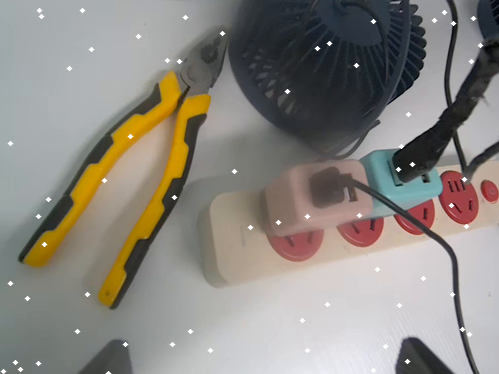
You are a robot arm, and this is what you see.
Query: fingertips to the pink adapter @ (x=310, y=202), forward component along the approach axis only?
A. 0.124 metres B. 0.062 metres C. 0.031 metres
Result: B. 0.062 metres
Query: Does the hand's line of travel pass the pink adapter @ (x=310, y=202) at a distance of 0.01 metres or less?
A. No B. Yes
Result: A. No
